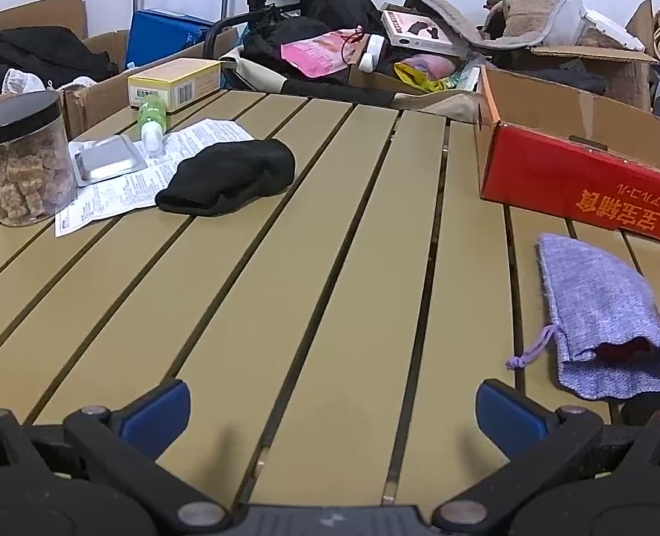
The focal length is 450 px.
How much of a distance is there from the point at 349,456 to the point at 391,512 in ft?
0.46

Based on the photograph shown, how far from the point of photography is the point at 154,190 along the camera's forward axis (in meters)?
0.36

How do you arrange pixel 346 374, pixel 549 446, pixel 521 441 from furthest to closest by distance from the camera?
pixel 346 374, pixel 521 441, pixel 549 446

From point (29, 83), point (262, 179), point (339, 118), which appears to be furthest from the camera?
point (29, 83)

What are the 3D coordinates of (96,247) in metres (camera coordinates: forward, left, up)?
(0.298, 0.172, 0.016)

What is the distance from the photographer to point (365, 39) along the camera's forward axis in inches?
24.94

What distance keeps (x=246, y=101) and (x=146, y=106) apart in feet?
0.47

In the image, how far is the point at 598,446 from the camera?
7.6 cm

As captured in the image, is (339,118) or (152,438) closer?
(152,438)

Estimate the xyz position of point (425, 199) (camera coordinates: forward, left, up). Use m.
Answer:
(0.370, -0.080, 0.058)

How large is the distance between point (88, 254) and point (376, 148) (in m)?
0.29

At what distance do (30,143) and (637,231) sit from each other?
52.8 centimetres

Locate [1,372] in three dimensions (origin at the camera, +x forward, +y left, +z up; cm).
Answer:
(20.5, 19.2, -6.0)

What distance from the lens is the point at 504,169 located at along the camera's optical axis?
350 mm

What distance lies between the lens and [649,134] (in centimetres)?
47.7

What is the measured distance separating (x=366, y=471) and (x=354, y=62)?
0.57 m

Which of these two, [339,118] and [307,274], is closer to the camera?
[307,274]

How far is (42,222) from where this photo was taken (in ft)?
1.05

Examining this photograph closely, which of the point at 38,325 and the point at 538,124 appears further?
the point at 538,124

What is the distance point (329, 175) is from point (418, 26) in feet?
1.47

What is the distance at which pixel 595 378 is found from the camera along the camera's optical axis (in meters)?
0.21

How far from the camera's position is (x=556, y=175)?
33.8 centimetres

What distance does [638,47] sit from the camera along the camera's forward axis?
555 millimetres
